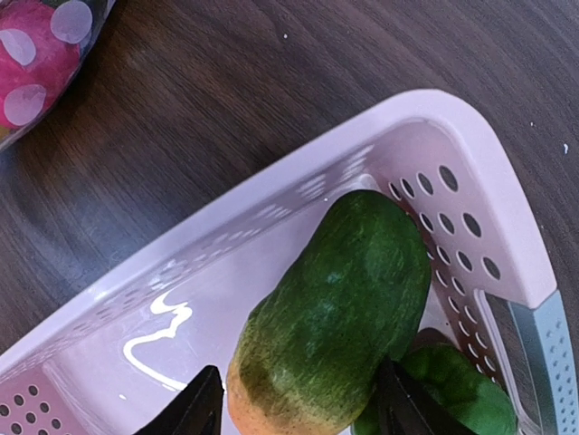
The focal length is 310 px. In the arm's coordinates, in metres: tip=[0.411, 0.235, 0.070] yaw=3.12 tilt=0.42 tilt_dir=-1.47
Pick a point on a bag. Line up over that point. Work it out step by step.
Bag: pixel (71, 23)
Going straight down, the gripper lands at: (298, 380)
Offset right in the image ≈ -0.125 m
Offset up in the image ≈ 0.164 m
Image right, in the arm's axes = (cos(yaw), sin(yaw)) = (cos(3.12), sin(3.12)) = (-1.000, 0.022)
Image up, in the arm's axes = (-sin(yaw), cos(yaw)) = (-0.022, -1.000)
Move = offset right · image right + offset up · image up = -0.125 · (-1.000, 0.022) + 0.164 · (-0.022, -1.000) = (0.121, -0.167) m
Goal = tip + move = (0.411, 0.235) + (0.121, -0.167) = (0.532, 0.068) m
Length of the move = √(0.121² + (-0.167)²) = 0.206 m
Lined up already (within 0.02 m)? 0.206 ≥ 0.02, so no
